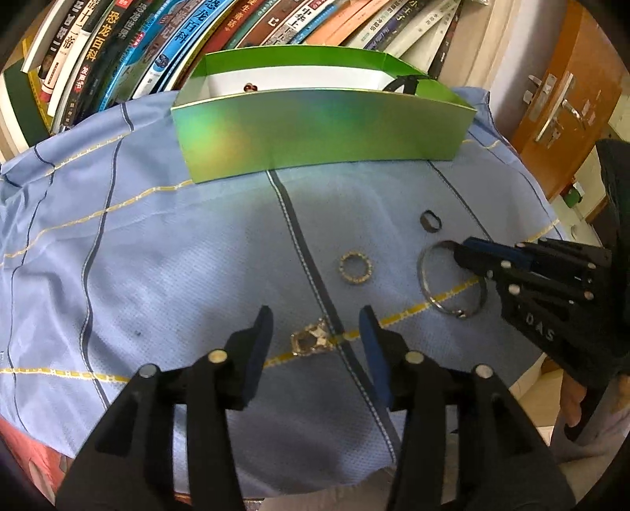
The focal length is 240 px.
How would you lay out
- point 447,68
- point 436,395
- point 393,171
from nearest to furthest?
1. point 436,395
2. point 393,171
3. point 447,68

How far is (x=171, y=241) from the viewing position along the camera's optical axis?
0.15 meters

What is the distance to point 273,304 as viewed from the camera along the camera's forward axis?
138 millimetres

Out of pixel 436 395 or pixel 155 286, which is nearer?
pixel 436 395

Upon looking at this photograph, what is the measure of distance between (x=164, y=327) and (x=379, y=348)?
4.76 inches

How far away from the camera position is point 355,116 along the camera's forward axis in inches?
6.56

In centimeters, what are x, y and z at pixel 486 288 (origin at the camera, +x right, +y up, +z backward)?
(13.6, -3.0, -15.5)

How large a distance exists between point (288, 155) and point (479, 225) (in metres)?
0.19

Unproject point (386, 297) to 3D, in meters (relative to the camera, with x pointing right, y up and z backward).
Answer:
(0.045, -0.030, -0.147)

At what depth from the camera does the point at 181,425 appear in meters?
0.09

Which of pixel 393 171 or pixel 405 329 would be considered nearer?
pixel 405 329

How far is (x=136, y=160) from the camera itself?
0.20 metres

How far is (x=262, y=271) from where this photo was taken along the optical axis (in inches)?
5.84

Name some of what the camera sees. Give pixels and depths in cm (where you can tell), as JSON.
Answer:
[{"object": "worktop", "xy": [165, 252], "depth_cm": 14.6}, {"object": "small gold pendant", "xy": [311, 340], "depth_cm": 12.9}, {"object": "dark ring", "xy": [430, 221]}, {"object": "silver bangle", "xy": [453, 281]}, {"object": "green box", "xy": [315, 134], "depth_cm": 17.5}, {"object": "beaded ring", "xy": [355, 268]}]

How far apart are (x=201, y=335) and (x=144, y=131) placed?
0.28 m

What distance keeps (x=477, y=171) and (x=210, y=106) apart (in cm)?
29.0

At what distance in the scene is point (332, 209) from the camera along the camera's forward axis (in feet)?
0.59

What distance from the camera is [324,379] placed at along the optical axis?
4.63 inches
